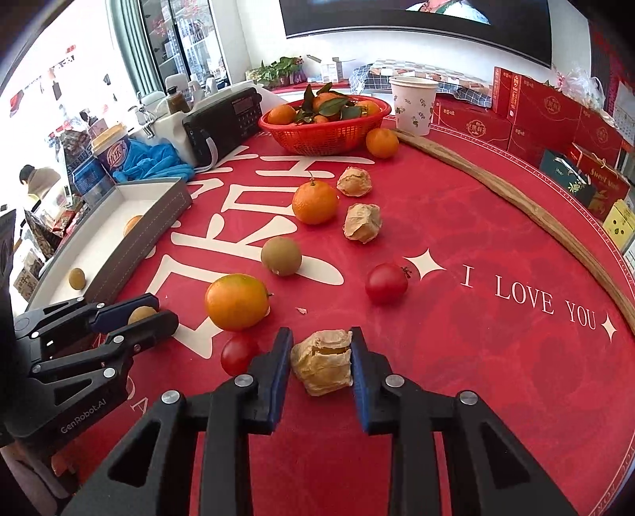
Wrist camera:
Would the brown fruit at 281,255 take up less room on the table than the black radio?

yes

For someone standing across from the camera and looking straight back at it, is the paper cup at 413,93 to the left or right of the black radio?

left

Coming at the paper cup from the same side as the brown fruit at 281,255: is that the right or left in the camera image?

left

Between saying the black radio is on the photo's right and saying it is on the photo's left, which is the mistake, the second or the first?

the first

